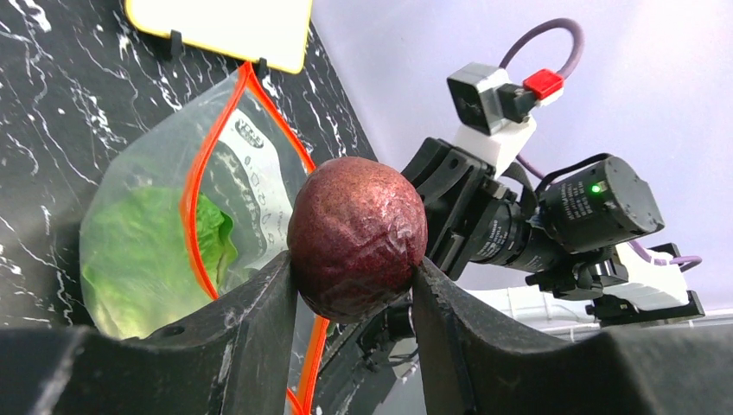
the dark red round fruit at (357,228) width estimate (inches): 2
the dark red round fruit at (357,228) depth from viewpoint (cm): 12
